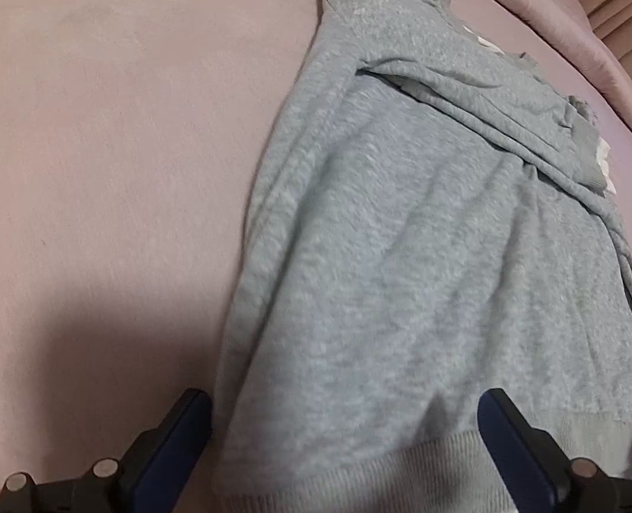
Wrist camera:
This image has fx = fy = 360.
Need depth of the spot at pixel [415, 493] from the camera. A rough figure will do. About 11 cm.
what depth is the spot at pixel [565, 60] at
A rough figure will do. About 54 cm.
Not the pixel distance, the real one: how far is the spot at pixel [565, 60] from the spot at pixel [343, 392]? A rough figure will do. About 81 cm.
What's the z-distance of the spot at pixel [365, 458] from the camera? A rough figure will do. About 11 cm.
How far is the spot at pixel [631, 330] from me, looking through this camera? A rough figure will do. About 22 cm.
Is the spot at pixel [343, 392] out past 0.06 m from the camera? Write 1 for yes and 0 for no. 1
